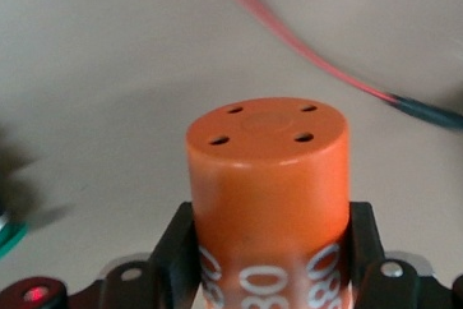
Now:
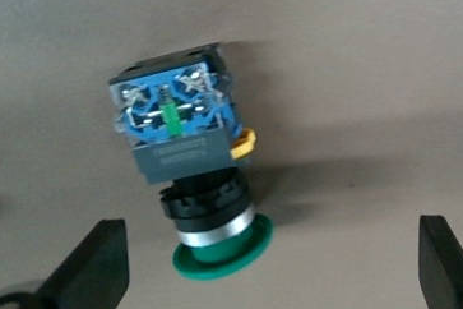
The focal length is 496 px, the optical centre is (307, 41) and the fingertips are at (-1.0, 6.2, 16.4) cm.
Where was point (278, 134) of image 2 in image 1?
[18, 165]
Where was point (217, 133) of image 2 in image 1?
out of view
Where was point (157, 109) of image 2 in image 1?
out of view
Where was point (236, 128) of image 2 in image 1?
out of view
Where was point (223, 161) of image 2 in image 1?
out of view
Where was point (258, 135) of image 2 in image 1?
[5, 169]
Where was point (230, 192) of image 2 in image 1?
out of view
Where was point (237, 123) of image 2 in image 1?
out of view
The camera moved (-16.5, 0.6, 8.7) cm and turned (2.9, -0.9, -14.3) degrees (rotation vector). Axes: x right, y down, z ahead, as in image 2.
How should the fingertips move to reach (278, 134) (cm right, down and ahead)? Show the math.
Match in image 1: (18, 165)
Lens distortion: small
With the camera's turn undone = (18, 165) rotated by (-2.9, 0.9, 14.3) degrees = (1, 116)
Parallax in x = 1 - 278 = -277 px
Pixels from centre = 1 - 307 = -306 px
Depth = (focal length * move right - pixels from centre * move ahead) / parallax = (496 * (-16.5) - (-306) * 8.7) / (-277) = (-8184 - (-2662.2)) / (-277) = -5521.8 / (-277) = 19.9 cm
Right of the camera = (x - centre x) * depth / focal length = (278 - 307) * 19.9 / 496 = -1.2 cm
Down from the camera = (y - centre y) * depth / focal length = (134 - 41) * 19.9 / 496 = 3.7 cm
From the fingertips = (right, down, depth) - fingertips = (-1.2, 3.7, 19.9) - (-1.0, 6.2, 16.4) = (-0.2, -2.5, 3.5) cm
Between the fingers? no
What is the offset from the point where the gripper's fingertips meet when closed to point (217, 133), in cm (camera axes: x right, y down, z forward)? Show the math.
Match in image 1: out of view, so can't triangulate
Estimated depth: about 16.7 cm
Right of the camera = (x - centre x) * depth / focal length = (217 - 307) * 16.7 / 496 = -3.0 cm
Down from the camera = (y - centre y) * depth / focal length = (133 - 41) * 16.7 / 496 = 3.1 cm
From the fingertips = (right, down, depth) - fingertips = (-3.0, 3.1, 16.7) - (-1.0, 6.2, 16.4) = (-2.0, -3.1, 0.3) cm
Between the fingers? no
